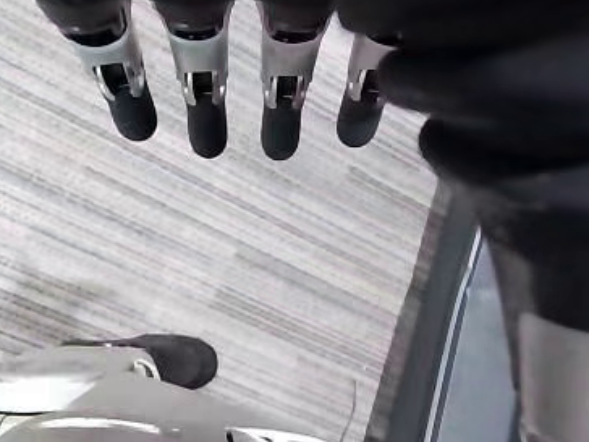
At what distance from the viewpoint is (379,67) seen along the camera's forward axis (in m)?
0.08

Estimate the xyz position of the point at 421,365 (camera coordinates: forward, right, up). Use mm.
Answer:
(607, 157, -180)

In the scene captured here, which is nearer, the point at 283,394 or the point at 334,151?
the point at 283,394

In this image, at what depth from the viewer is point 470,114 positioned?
0.07 metres

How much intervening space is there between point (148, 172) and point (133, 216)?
5.9cm

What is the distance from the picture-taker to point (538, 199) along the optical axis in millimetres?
67

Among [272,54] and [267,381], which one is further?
[267,381]

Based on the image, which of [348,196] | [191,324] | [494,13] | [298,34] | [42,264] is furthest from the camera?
[348,196]

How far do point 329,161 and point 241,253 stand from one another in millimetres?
194

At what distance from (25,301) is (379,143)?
20.74 inches

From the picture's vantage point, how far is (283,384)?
602mm

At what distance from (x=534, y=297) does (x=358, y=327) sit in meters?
0.60

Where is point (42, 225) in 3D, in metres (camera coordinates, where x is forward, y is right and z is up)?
(0.541, -0.286, -0.006)

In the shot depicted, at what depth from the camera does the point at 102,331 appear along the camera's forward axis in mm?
537

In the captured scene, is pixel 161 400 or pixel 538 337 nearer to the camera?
pixel 538 337

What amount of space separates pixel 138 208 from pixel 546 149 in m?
0.57

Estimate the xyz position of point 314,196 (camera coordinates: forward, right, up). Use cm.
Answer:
(68.9, 2.7, 3.2)

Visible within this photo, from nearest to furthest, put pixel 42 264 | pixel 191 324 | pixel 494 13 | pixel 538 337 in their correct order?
pixel 494 13
pixel 538 337
pixel 42 264
pixel 191 324

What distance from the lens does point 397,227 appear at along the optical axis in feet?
2.40

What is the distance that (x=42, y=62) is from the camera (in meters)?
0.59

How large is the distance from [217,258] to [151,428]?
48.3cm

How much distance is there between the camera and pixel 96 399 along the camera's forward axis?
8.47 inches

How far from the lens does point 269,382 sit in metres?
0.60
